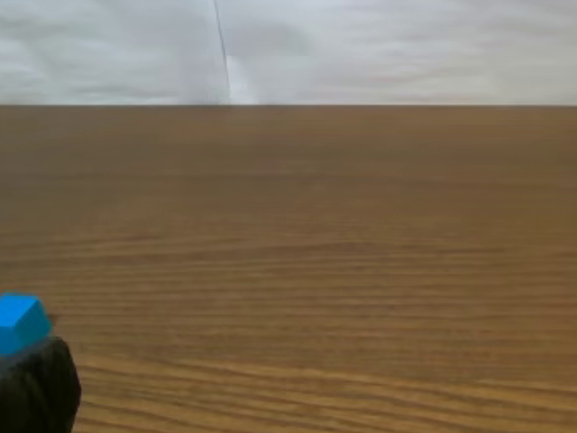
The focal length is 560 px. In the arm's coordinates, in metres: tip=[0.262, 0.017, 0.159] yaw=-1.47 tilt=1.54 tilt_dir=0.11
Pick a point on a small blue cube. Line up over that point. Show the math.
Small blue cube: pixel (14, 323)
Where the gripper would land: below the picture
Error right in the picture ≈ -0.207 m
Error up in the picture ≈ 0.175 m
Picture right, in the arm's axes = (cos(yaw), sin(yaw)) = (cos(-1.47), sin(-1.47)) = (0.101, -0.995)
Picture up, in the arm's axes = (-sin(yaw), cos(yaw)) = (0.995, 0.101)
Move = error right × picture right + error up × picture up = -0.207 × (0.101, -0.995) + 0.175 × (0.995, 0.101) = (0.153, 0.224) m
Goal = tip + move = (0.262, 0.017) + (0.153, 0.224) = (0.415, 0.241) m
Distance to move = √(0.153² + 0.224²) = 0.271 m
Lined up before moving (within 0.02 m)? 0.271 ≥ 0.02, so no
